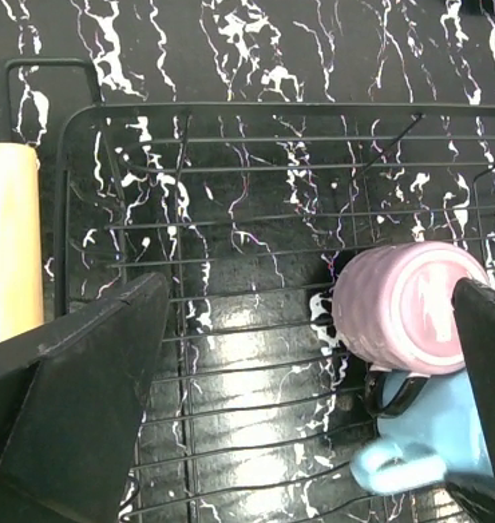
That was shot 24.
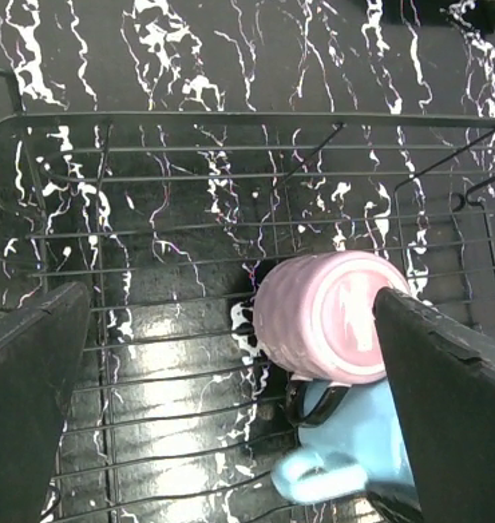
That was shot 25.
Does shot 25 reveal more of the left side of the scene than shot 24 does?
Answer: No.
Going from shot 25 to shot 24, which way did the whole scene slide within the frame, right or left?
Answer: Right.
